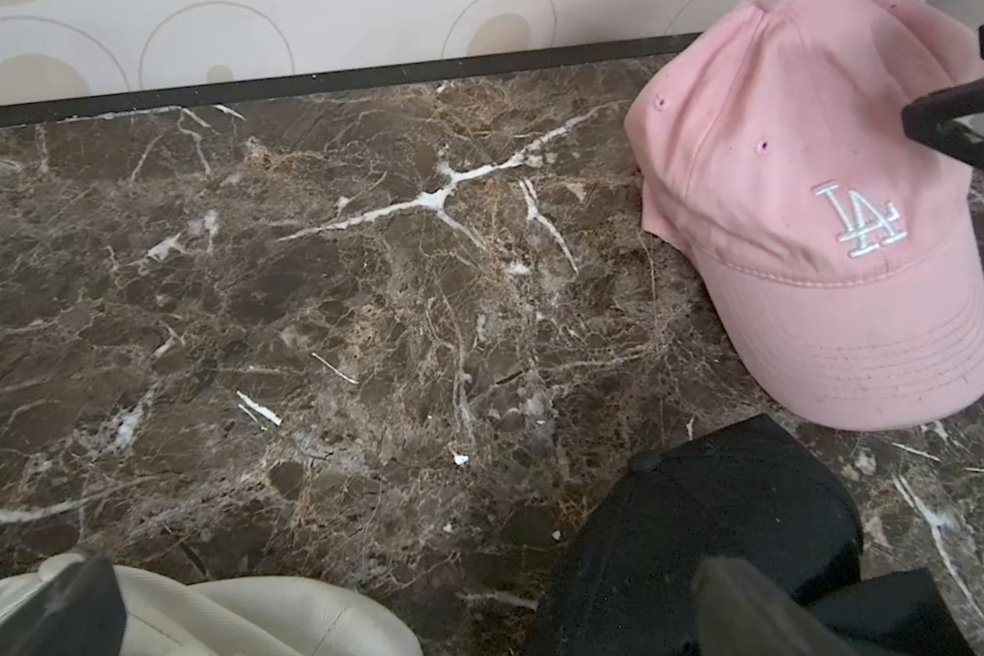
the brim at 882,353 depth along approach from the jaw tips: 19.3 cm
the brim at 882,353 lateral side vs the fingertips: right
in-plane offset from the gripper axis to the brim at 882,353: 25.1 cm to the right; 9.9 cm down
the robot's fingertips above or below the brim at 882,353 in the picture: below
